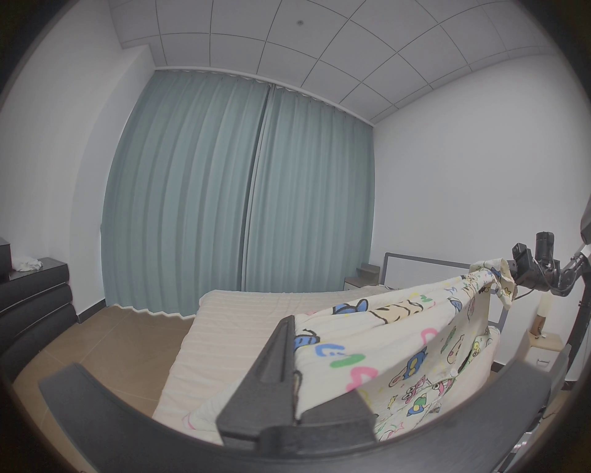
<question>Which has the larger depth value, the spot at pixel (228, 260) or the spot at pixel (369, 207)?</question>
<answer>the spot at pixel (369, 207)</answer>
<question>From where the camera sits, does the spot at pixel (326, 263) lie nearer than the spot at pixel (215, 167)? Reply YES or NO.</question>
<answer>NO</answer>
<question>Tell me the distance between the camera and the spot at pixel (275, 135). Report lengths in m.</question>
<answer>1.64 metres</answer>
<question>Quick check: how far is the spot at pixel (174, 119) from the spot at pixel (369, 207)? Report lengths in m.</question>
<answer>2.71 metres</answer>
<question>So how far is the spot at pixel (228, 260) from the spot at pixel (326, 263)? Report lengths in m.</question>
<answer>1.14 metres</answer>
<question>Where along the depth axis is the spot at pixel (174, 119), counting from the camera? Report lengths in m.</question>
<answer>1.22 metres</answer>
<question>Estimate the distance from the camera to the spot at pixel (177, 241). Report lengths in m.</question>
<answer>1.36 metres</answer>
